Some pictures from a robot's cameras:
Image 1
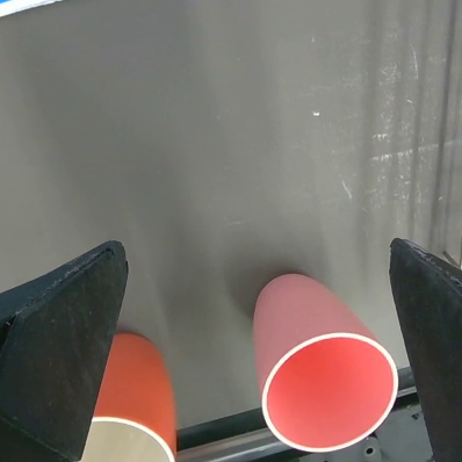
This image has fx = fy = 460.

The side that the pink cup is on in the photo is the right.
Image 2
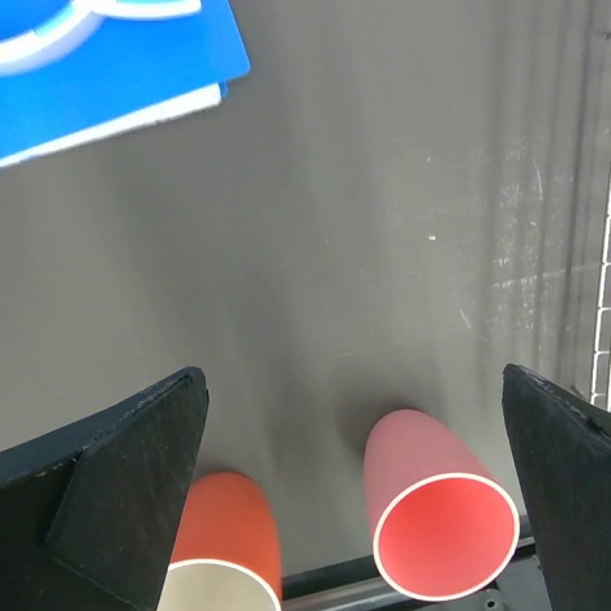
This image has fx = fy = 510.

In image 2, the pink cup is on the right.
